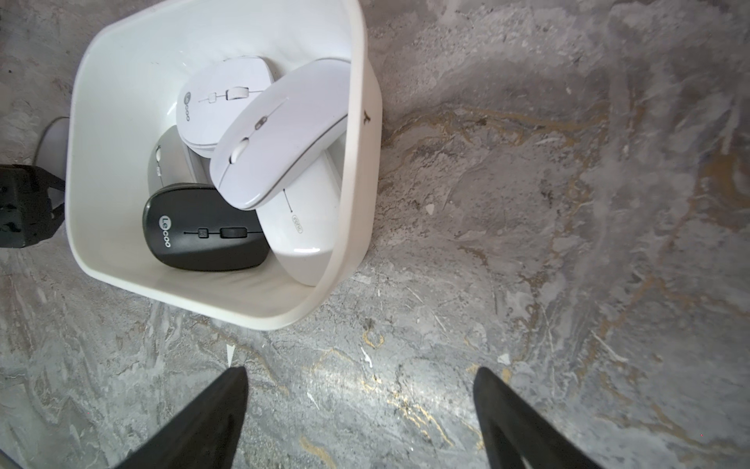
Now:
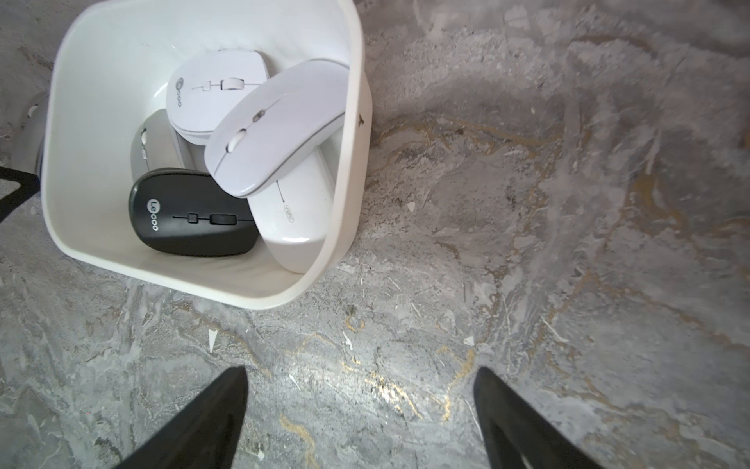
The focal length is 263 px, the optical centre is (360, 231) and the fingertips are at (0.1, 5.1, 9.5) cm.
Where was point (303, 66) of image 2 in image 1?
[307, 67]
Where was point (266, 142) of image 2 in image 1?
[269, 150]
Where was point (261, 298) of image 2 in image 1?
[269, 317]
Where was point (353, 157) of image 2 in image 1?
[359, 158]
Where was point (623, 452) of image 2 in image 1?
out of view
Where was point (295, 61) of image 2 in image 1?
[300, 63]
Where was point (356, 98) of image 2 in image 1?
[359, 94]
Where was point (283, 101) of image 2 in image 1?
[285, 105]
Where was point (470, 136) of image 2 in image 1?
[495, 126]
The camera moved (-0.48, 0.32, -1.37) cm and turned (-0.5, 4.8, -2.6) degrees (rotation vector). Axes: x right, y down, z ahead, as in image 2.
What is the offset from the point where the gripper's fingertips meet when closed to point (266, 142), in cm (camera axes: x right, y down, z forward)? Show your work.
Same point in image 1: (269, 150)
Lens distortion: small
With the camera's turn undone = (269, 150) rotated by (0.5, -4.8, 2.6) degrees = (247, 140)
Parallax in x = 247 - 266 = -19 px
Pixels from centre = 247 - 360 = -113 px
Depth = (focal length * move right - pixels from centre * move ahead) / parallax = (263 * (-0.48) - (-113) * (-1.37)) / (-19) = (-126.24 - 154.81) / (-19) = -281.05 / (-19) = 14.8 cm
Right of the camera ~ -5.2 cm
Down from the camera ~ -4.6 cm
Offset = (right, down, depth) - fingertips = (-5.2, -4.6, 14.8) - (0.1, 5.1, 9.5) = (-5.3, -9.7, 5.3) cm
Between the fingers? no
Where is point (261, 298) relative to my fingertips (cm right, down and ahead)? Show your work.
Same point in image 1: (269, 317)
Lens distortion: small
With the camera's turn undone = (269, 317) rotated by (0.5, -4.8, 2.6) degrees = (240, 312)
Parallax in x = 240 - 261 = -21 px
Pixels from centre = 240 - 360 = -120 px
Depth = (focal length * move right - pixels from centre * move ahead) / parallax = (263 * (-0.48) - (-120) * (-1.37)) / (-21) = (-126.24 - 164.4) / (-21) = -290.64 / (-21) = 13.8 cm
Right of the camera ~ -5.2 cm
Down from the camera ~ 3.3 cm
Offset = (right, down, depth) - fingertips = (-5.2, 3.3, 13.8) - (0.1, 5.1, 9.5) = (-5.3, -1.8, 4.3) cm
Between the fingers? no
